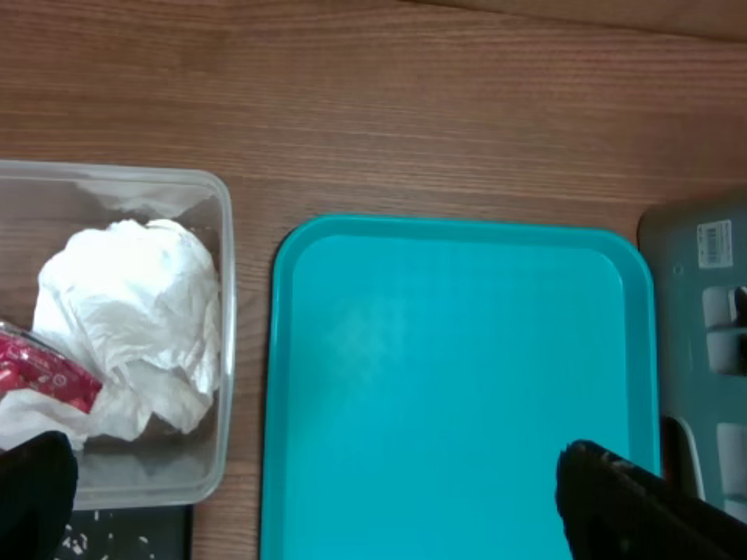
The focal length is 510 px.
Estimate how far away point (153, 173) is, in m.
0.286
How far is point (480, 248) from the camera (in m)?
0.408
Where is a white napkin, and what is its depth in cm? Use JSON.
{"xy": [128, 297], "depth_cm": 34.6}
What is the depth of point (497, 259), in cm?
40.8
